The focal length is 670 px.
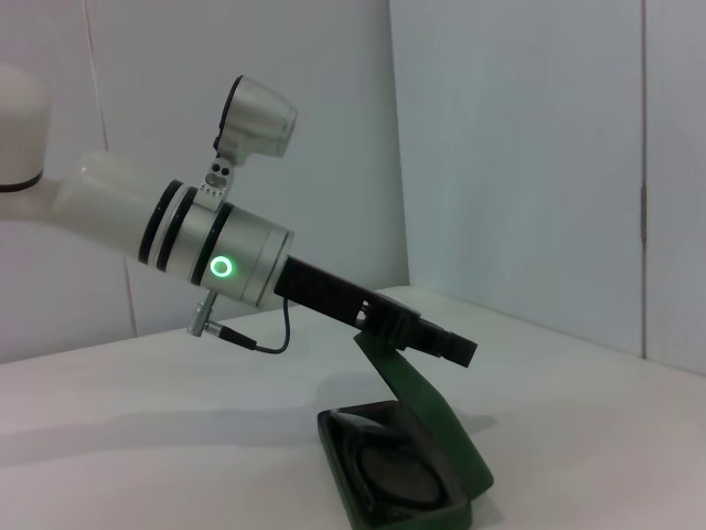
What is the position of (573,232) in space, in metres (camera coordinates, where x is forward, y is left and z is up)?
(0.677, -0.215, 0.035)

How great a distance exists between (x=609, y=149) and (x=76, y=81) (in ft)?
1.854

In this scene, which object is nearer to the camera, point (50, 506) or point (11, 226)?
point (50, 506)

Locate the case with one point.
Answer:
(432, 424)

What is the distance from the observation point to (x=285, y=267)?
1.401ft

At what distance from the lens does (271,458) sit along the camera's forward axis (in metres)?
0.502

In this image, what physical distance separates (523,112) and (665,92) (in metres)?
0.175

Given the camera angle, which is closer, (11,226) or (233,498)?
(233,498)

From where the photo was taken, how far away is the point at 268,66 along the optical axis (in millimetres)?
844

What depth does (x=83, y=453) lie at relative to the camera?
530 mm

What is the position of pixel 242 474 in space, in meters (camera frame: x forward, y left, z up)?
(0.482, 0.085, -0.149)

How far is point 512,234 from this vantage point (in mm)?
762

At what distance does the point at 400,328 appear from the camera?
44.9 centimetres

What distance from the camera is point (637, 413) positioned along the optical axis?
1.766ft

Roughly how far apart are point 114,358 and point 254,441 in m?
0.293

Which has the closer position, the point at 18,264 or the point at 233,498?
the point at 233,498

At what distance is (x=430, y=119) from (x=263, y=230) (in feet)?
1.610

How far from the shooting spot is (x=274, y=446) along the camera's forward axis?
0.519 m
